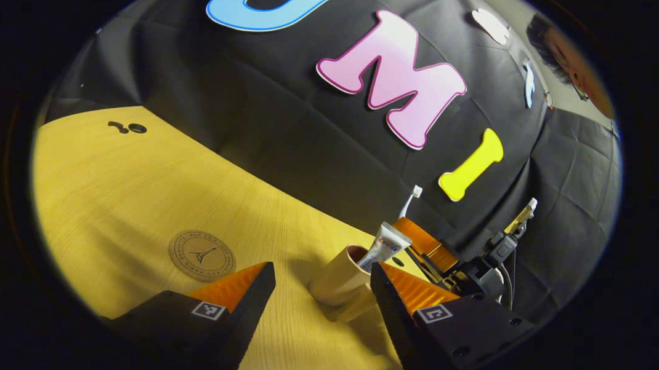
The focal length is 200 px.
[INFO] distance from camera to the surface at <191, 180>: 29.9 cm.
[INFO] deeper object, the surface at <391, 296> vs the cup at pixel <335, 276>: The cup at pixel <335, 276>.
[INFO] the surface at <236, 58> depth: 31.2 cm.
[INFO] the cup at pixel <335, 276> ↔ the surface at <191, 180> distance: 30.6 cm.
[INFO] the surface at <231, 279> depth: 10.5 cm.
